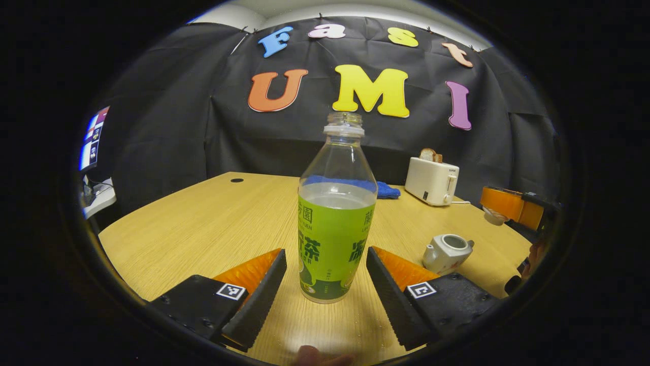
**Question:** If you stretched a string from the table seen at (203, 229) straight to the teapot seen at (447, 251), how long would it be?
1) 37.6 cm
2) 19.8 cm
3) 10.4 cm
4) 5.5 cm
**Answer:** 1)

**Question:** Tell me if the teapot seen at (447, 251) is nearer to the camera than 7.7 cm.
1) Yes
2) No
**Answer:** 2)

**Question:** Which is nearer to us in this shot, pixel (278, 136) or the table seen at (203, 229)?
1) pixel (278, 136)
2) the table seen at (203, 229)
**Answer:** 2)

**Question:** Seen from the camera, which is farther off, pixel (424, 119) or pixel (294, 204)?
1) pixel (424, 119)
2) pixel (294, 204)
**Answer:** 1)

**Question:** Depth to pixel (367, 87), please.
1) 53.4 cm
2) 11.2 cm
3) 18.9 cm
4) 31.8 cm
**Answer:** 1)

